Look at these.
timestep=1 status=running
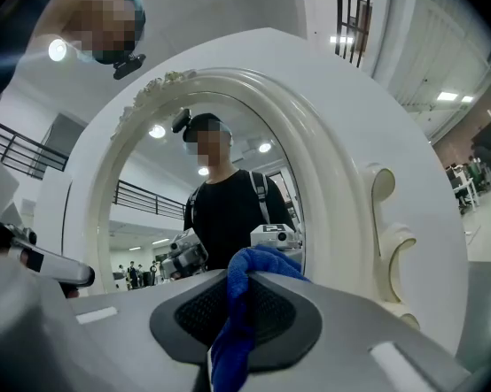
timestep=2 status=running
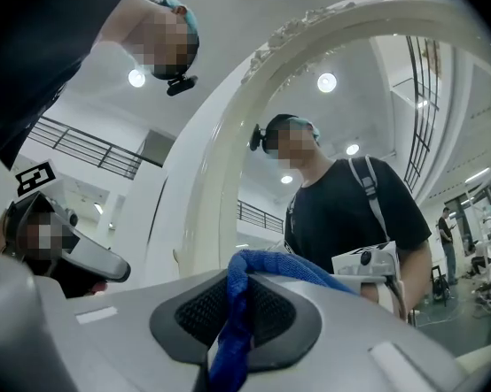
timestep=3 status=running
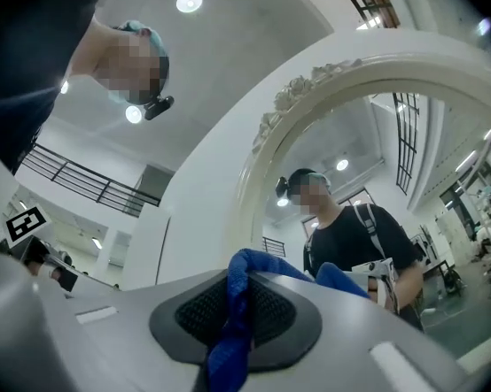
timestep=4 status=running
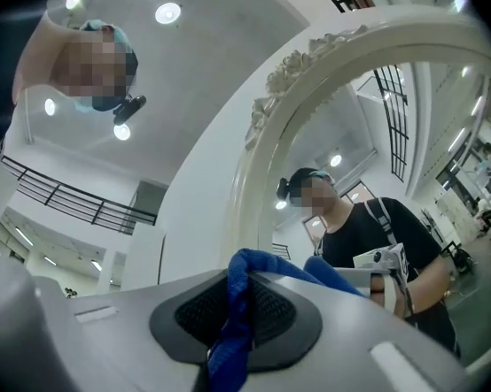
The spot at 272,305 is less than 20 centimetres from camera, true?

Yes.

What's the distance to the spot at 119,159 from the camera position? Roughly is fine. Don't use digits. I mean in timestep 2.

Two hundred seventy-one centimetres.

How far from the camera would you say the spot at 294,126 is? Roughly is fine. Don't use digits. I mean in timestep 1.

Fourteen centimetres.

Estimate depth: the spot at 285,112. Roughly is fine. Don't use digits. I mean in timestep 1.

Fifteen centimetres.

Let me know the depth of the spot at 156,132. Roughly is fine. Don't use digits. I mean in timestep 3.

Three hundred forty centimetres.

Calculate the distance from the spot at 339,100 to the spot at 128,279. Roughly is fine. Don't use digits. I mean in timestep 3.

One hundred forty-two centimetres.

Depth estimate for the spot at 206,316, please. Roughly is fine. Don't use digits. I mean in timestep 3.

Six centimetres.

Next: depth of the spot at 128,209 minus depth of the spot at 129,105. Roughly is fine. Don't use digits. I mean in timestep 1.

Two hundred sixty-seven centimetres.

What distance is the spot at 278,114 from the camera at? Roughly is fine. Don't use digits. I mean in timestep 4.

Twenty-one centimetres.

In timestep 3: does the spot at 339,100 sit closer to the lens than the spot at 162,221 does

Yes.

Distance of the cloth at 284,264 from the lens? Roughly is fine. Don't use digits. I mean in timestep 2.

Ten centimetres.

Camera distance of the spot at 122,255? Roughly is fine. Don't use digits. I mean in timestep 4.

Two hundred ten centimetres.

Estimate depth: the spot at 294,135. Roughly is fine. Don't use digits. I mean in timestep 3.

Twenty-nine centimetres.

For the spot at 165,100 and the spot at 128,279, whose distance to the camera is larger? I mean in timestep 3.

The spot at 128,279.

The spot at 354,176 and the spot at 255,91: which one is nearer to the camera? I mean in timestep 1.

The spot at 354,176.

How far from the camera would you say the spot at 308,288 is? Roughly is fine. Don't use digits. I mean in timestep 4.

Seven centimetres.

